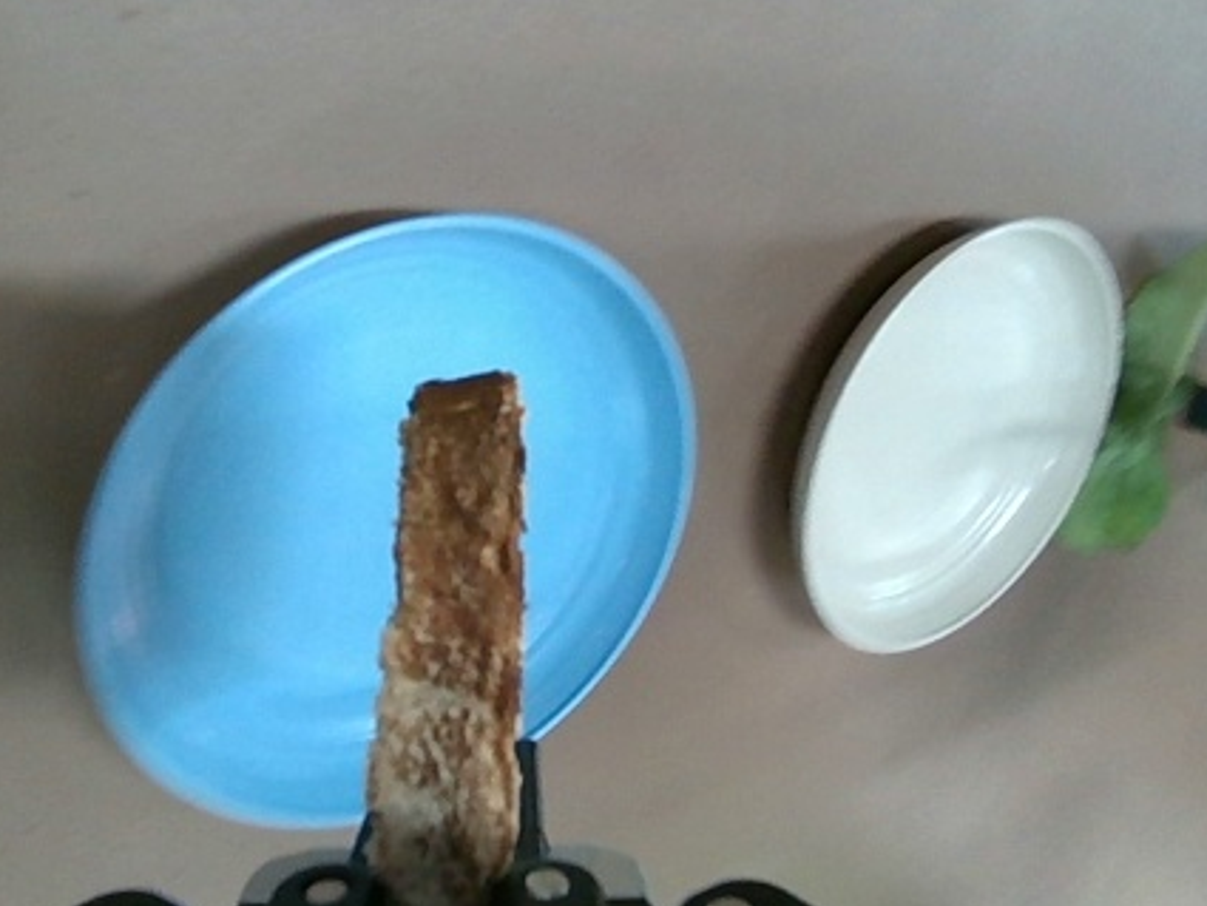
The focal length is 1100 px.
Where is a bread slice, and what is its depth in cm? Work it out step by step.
Pixel: (452, 648)
Edges: (380, 714), (519, 717)
Size in pixels = √((519 - 380)² + (717 - 714)²) = 139 px
True size ≈ 1.6 cm
Depth = focal length · true size / size in pixels = 1100 · 1.6 / 139 = 12.7 cm
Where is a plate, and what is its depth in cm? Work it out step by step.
Pixel: (964, 404)
Edges: (867, 648), (1038, 221)
Size in pixels = √((1038 - 867)² + (648 - 221)²) = 460 px
True size ≈ 20.1 cm
Depth = focal length · true size / size in pixels = 1100 · 20.1 / 460 = 48.1 cm
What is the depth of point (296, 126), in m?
0.294
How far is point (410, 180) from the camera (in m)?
0.317
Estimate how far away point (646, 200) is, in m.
0.366
